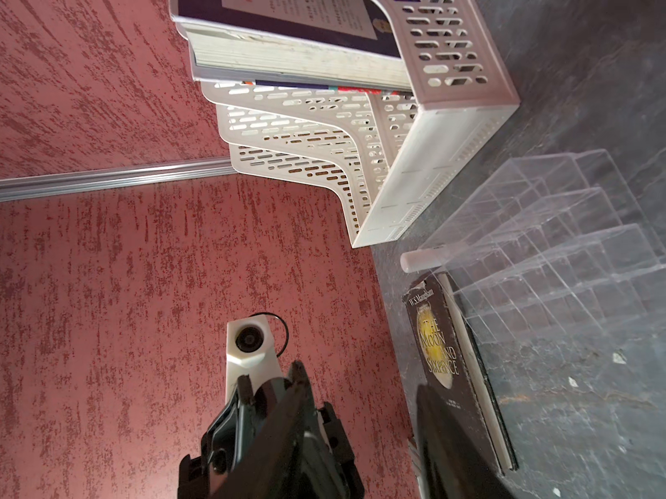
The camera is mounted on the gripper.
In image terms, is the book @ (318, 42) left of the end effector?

Yes.

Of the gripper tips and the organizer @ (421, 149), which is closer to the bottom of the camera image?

The gripper tips are nearer the bottom of the camera image than the organizer @ (421, 149).

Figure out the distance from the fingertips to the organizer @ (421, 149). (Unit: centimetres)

I'd put it at 21 cm.

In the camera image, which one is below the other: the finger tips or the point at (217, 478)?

In the camera image, the point at (217, 478) is below the finger tips.

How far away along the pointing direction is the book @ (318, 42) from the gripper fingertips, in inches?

8 in forward.

